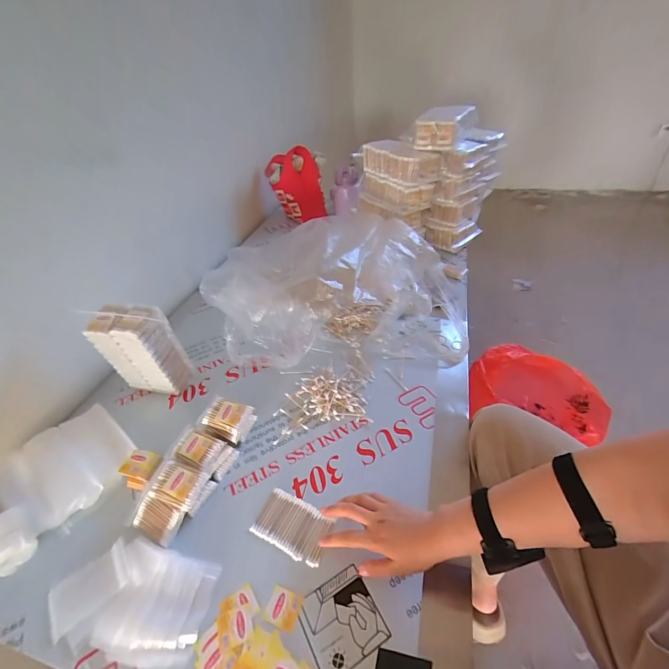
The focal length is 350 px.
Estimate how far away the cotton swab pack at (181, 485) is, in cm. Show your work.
Endpoints: (156, 471), (199, 496)
True size ≈ 7.8 cm
Apparent size = sqrt((199 - 156)^2 + (496 - 471)^2) = 50 px
Depth = focal length * true size / apparent size = 350 * 7.8 / 50 = 54.6 cm
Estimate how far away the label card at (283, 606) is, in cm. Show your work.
Endpoints: (292, 591), (275, 627)
True size ≈ 5.1 cm
Apparent size = sqrt((292 - 275)^2 + (627 - 591)^2) = 40 px
Depth = focal length * true size / apparent size = 350 * 5.1 / 40 = 44.6 cm
